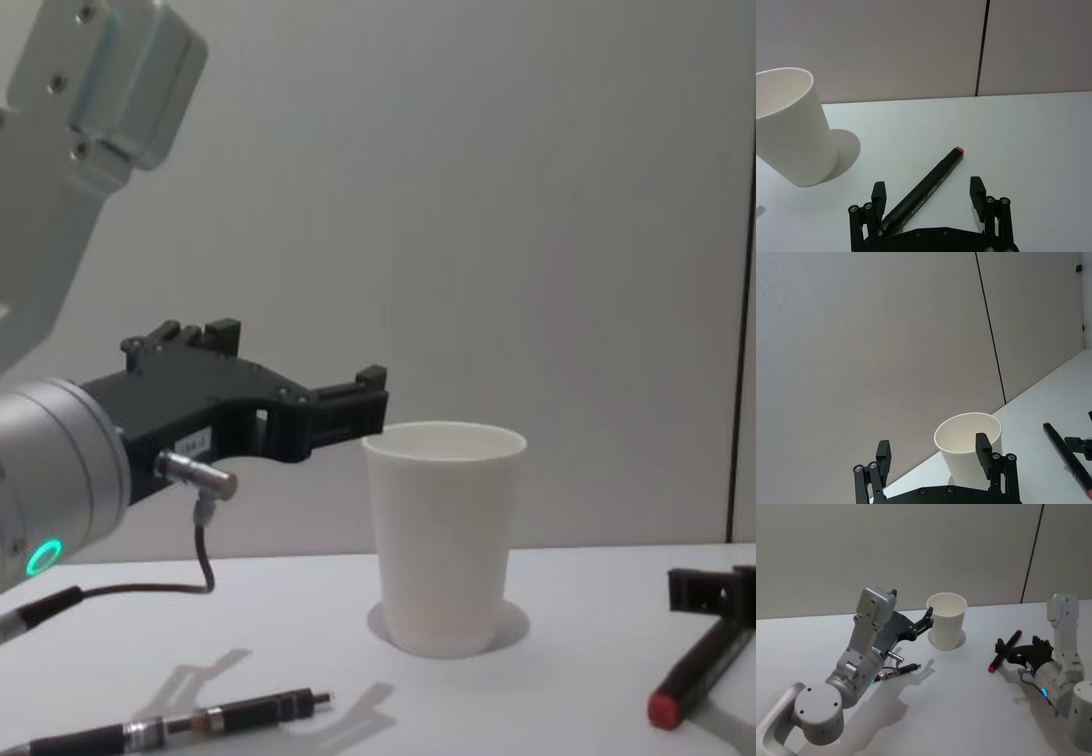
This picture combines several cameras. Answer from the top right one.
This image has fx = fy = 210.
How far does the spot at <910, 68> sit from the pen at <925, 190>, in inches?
roughly 7.5 inches
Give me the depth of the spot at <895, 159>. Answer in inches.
10.7 inches or so.
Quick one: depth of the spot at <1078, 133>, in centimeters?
About 28.6 centimeters from the camera.
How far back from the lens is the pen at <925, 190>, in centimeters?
Estimated at 21.9 centimeters.
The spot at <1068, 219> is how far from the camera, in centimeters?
I'd say 20.6 centimeters.
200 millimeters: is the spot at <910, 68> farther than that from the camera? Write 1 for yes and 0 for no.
1
